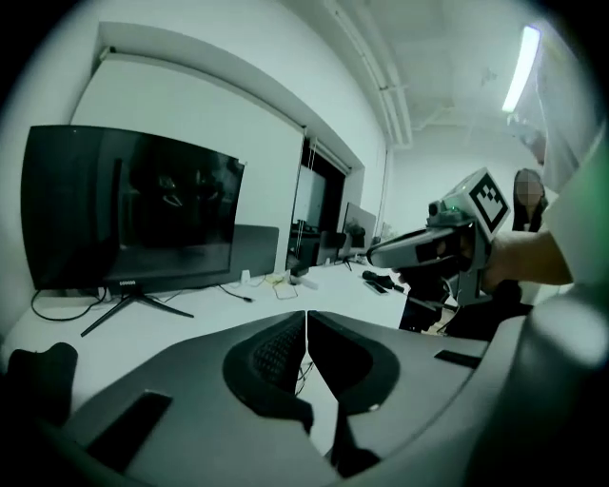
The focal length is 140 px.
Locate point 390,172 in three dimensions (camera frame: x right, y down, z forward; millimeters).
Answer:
(1647, -1399, 2435)

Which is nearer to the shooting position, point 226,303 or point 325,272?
point 226,303

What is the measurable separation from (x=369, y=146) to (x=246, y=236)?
1.98 metres

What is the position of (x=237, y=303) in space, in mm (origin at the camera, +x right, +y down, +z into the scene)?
(-247, 216, 461)

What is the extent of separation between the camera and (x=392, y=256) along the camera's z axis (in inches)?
5.98

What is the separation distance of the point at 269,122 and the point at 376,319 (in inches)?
47.01

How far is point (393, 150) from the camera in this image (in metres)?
2.41

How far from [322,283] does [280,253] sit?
0.47 metres

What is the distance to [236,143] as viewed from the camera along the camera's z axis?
0.63m

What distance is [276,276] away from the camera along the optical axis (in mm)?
741

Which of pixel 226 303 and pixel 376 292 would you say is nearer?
pixel 226 303

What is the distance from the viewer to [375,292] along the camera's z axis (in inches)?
28.71

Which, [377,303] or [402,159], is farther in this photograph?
[402,159]

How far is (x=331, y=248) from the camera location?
1.09 metres

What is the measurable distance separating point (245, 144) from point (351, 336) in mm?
923

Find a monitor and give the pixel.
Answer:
(132, 205)

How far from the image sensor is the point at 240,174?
0.40 m

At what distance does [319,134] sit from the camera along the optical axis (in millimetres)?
1040
